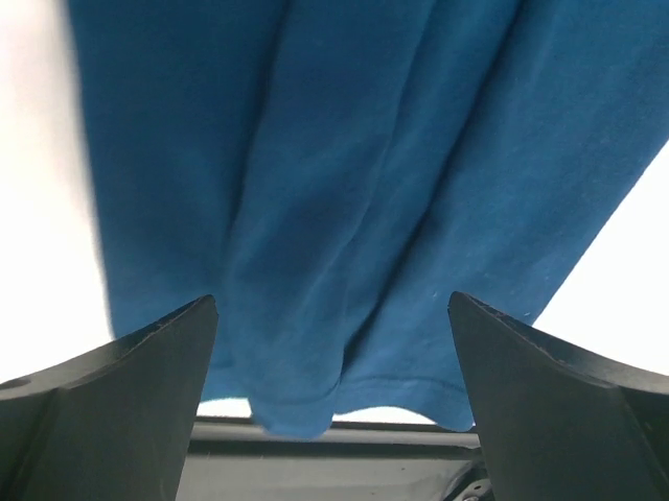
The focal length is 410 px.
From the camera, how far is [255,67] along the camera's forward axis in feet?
0.389

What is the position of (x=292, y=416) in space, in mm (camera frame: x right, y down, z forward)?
(-22, 81, 199)

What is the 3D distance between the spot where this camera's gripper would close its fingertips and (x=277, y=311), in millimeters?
26

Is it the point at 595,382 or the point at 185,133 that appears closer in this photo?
the point at 595,382

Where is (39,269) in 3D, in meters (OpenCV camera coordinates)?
(-0.101, 0.007, 0.139)

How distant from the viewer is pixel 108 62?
107 millimetres

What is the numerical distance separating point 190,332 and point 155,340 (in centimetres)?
2.4

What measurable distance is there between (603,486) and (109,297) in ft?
0.500

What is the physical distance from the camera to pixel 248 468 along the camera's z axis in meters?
0.245

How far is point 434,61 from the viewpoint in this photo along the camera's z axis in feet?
0.419

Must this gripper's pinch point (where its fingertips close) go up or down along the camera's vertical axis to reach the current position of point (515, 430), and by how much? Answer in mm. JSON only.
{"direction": "down", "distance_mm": 26}

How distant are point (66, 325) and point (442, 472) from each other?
0.275 metres

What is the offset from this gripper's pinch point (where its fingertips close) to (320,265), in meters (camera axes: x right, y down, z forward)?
(-0.005, -0.012, 0.005)

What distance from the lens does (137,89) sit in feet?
0.365

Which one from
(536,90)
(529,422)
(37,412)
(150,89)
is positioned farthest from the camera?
(536,90)

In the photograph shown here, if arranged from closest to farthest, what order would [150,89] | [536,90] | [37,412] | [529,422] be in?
[37,412], [529,422], [150,89], [536,90]

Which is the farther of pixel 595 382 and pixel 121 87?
pixel 121 87

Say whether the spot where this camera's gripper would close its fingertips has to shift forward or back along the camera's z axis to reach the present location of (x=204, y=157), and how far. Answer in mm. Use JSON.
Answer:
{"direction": "back", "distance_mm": 23}

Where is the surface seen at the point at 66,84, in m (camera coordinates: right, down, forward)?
(-0.073, -0.045, 0.111)

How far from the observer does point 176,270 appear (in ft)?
0.486

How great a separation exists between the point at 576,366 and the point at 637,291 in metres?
0.191

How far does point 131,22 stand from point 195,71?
1.8 cm

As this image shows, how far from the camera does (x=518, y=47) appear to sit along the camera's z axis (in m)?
0.130

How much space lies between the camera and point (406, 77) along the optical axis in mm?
128

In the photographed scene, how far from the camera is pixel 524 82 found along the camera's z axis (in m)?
0.134

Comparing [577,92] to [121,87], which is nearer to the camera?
[121,87]
